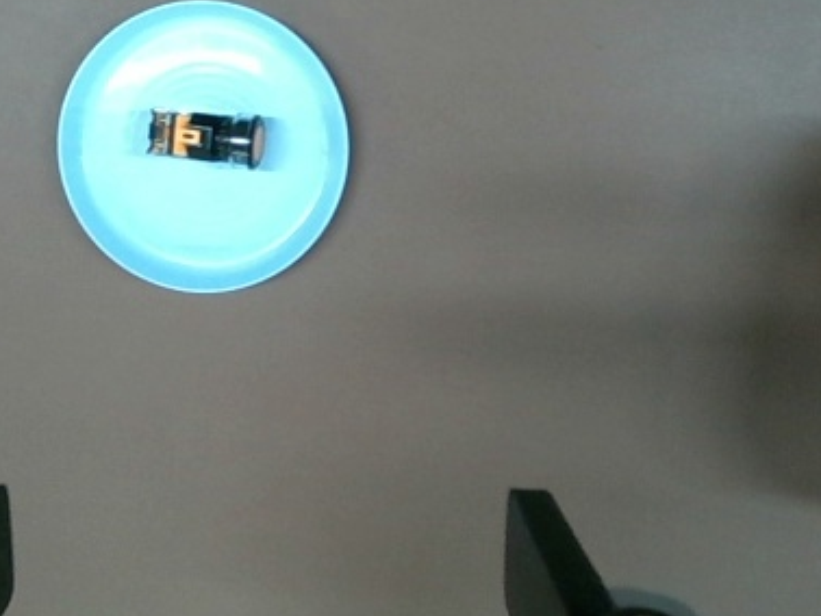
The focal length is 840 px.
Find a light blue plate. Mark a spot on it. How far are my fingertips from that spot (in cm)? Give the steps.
Where the fingertips would meet: pixel (258, 535), depth ≈ 16.4 cm
Light blue plate: pixel (185, 224), depth ≈ 55.4 cm
Ahead = object depth − fingertip depth = 55.4 − 16.4 = 39.0 cm
Right of the fingertips ≈ -7.2 cm
Down from the fingertips ≈ -5.8 cm
Distance = √(ahead² + right² + down²) = √(39.0² + (-7.2)² + (-5.8)²) = 40.1 cm
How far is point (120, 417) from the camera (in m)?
0.577
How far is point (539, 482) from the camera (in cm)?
56.6
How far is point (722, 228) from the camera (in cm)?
53.9
